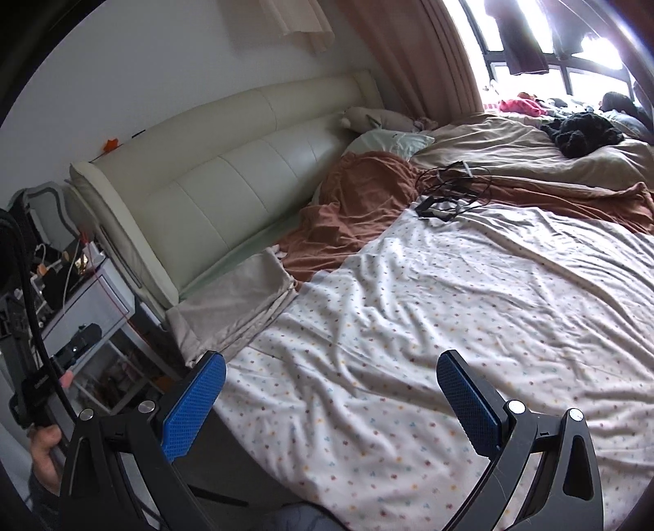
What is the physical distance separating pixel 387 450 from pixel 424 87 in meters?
1.765

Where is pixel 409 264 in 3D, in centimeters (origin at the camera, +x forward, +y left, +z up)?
(56.4, -18.4, 4.0)

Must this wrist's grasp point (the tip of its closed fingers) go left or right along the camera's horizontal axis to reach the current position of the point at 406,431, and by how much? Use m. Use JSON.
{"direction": "right", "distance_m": 0.100}

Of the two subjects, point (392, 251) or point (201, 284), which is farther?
point (201, 284)

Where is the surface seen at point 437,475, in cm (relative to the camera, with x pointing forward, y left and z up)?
(21.4, -12.8, -23.1)

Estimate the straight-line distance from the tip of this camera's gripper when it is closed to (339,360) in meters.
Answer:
0.288

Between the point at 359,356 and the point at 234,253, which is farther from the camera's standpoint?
the point at 234,253

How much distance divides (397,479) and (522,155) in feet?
3.942

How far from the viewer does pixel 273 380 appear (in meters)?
0.414

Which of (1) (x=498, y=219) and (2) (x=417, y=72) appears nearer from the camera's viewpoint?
(1) (x=498, y=219)

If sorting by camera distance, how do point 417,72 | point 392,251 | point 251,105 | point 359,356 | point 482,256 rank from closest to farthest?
point 359,356 → point 482,256 → point 392,251 → point 251,105 → point 417,72

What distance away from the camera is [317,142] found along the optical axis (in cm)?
112.7

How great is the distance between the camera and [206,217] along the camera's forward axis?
2.724 ft

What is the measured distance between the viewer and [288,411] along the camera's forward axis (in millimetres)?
354

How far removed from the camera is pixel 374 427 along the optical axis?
0.297 meters

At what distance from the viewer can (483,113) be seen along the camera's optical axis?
1.011 metres

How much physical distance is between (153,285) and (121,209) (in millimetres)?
290

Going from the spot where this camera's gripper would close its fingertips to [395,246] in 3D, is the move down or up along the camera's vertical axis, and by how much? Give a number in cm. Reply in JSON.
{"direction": "up", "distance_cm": 12.7}

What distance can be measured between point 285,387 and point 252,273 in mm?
391

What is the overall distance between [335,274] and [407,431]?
41.3cm

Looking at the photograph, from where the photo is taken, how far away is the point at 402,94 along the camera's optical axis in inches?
49.98

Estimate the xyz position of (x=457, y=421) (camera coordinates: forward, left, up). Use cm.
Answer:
(26.3, -16.7, -18.2)

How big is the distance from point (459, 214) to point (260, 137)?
2.914 feet

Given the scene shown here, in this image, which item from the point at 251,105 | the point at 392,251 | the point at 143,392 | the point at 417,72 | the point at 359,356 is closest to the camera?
the point at 359,356

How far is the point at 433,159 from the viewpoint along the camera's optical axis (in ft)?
3.134

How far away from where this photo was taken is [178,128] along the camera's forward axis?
73.8 centimetres

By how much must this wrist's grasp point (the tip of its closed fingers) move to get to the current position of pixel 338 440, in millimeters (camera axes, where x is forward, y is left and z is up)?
(166, -11, -180)
